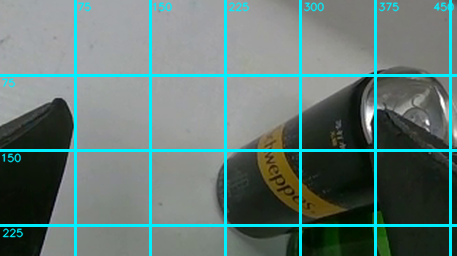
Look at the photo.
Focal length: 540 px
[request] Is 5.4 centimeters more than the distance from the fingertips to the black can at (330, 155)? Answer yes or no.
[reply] No
